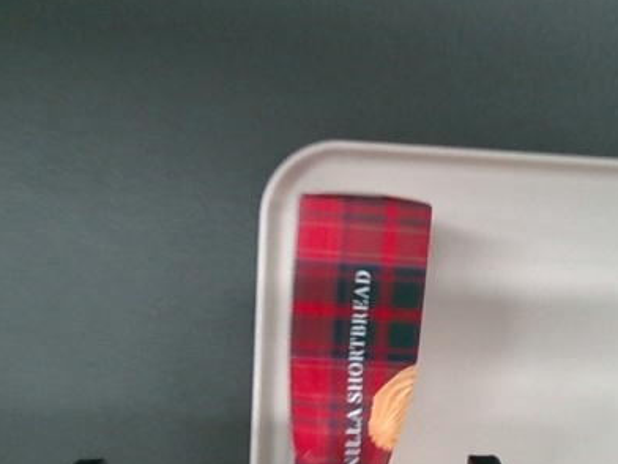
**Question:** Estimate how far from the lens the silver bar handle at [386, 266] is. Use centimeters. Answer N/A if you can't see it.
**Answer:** N/A

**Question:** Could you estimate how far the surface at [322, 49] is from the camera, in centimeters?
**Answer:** approximately 29cm

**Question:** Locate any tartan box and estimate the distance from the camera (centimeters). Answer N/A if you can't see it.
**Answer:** [361, 384], 18cm

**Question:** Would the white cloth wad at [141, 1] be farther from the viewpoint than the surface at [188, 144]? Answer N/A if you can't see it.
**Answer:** N/A

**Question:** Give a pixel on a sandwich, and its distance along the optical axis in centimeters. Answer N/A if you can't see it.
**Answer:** N/A

